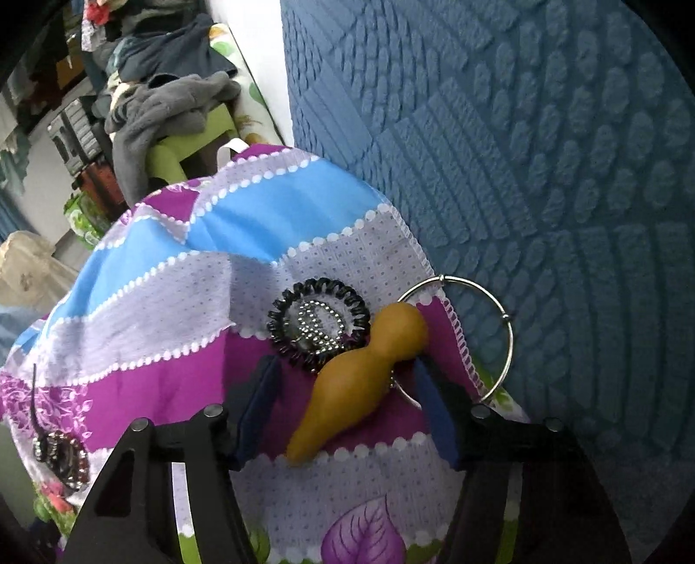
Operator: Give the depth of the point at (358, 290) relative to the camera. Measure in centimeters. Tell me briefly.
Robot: The camera is separated from the point at (358, 290) by 14.3 cm.
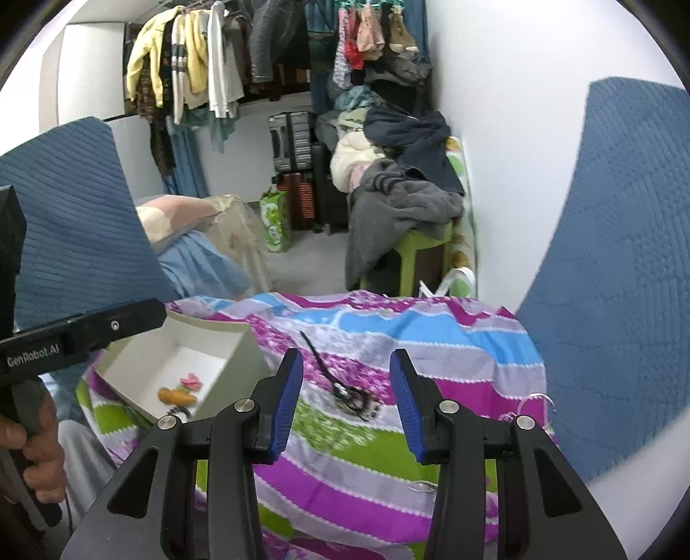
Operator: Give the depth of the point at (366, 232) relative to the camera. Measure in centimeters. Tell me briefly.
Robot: The camera is separated from the point at (366, 232) by 82.6 cm.
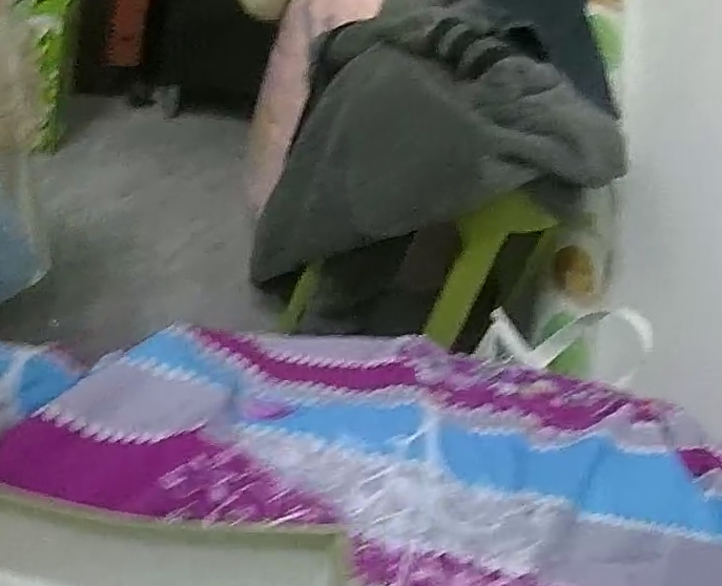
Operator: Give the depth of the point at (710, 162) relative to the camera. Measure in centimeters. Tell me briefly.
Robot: The camera is separated from the point at (710, 162) by 74.8 cm.
